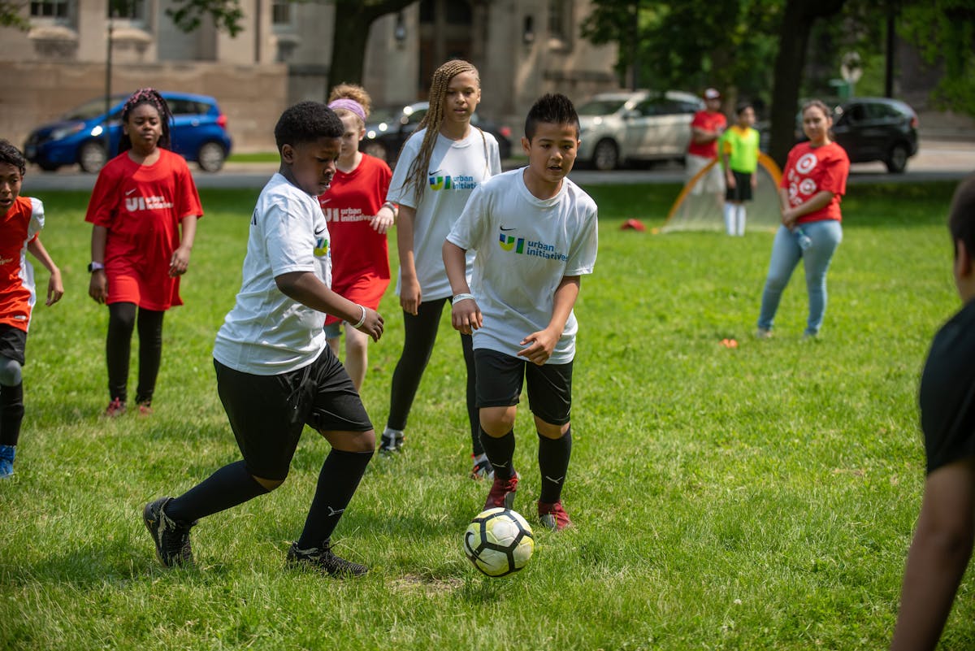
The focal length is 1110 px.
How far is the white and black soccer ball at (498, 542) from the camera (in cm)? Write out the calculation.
Edges: (462, 542), (534, 542)
Physical size ≈ 28.3 cm
Apparent size = 534 - 462 = 72 px
Distance = focal length · physical size / apparent size = 1110 · 28.3 / 72 = 436.3 cm
